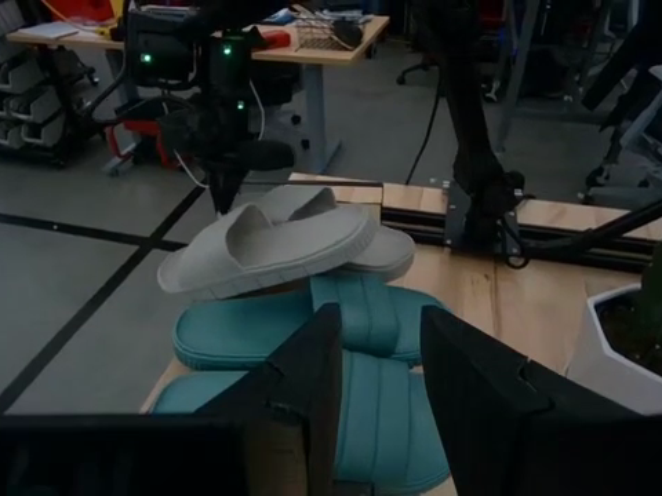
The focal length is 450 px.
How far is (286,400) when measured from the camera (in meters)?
0.062

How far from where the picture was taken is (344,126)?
3082mm

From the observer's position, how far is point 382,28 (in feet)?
7.168

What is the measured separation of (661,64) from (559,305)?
68.26 inches

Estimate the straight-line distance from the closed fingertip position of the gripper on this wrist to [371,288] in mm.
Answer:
322

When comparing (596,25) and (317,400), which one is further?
(596,25)

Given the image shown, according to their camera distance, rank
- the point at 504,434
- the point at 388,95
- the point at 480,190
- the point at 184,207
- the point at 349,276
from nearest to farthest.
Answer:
1. the point at 504,434
2. the point at 349,276
3. the point at 480,190
4. the point at 184,207
5. the point at 388,95

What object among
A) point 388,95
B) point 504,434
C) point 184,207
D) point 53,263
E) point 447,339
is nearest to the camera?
point 504,434

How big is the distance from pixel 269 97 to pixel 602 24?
2.178 meters

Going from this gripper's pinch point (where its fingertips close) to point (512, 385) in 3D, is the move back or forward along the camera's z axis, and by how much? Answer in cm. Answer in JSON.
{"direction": "back", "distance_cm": 4.5}

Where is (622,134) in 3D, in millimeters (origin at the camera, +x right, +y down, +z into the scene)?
(1408, -549, 2107)

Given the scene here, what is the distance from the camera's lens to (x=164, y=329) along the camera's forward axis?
68.27 inches

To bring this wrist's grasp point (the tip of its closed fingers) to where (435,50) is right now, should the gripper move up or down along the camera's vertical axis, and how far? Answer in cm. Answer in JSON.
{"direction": "up", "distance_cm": 26.7}

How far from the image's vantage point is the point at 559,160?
264.4 centimetres

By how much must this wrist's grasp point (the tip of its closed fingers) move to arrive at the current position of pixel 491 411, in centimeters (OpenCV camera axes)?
(1.1, 0.4, -4.5)

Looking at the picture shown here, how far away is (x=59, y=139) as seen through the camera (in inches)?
108.09

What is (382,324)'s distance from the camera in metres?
0.389

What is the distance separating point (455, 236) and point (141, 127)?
2331mm

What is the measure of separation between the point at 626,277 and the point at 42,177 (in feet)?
9.848

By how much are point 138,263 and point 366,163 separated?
4.562 ft

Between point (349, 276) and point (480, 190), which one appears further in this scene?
point (480, 190)

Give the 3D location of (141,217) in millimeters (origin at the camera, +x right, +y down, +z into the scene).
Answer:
(-983, -160, 2333)

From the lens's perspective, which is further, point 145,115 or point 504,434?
point 145,115

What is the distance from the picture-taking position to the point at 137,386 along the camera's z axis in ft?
5.045

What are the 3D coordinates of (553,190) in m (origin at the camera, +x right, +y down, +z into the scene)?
(1.217, -0.312, 2.402)

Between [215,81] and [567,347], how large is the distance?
571mm

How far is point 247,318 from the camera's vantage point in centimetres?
43.5
